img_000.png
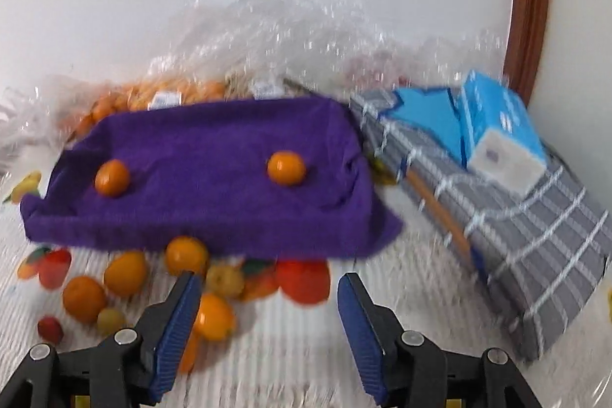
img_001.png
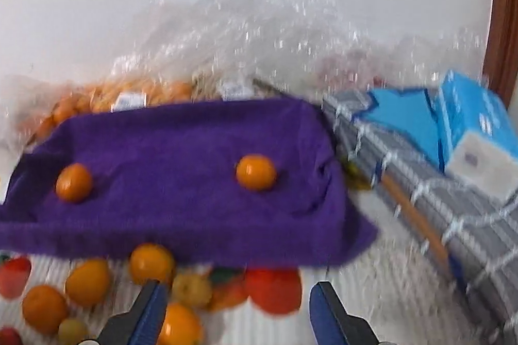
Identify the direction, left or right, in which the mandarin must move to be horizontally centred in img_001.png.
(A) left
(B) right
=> (B)
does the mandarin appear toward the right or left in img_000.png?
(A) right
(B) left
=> (B)
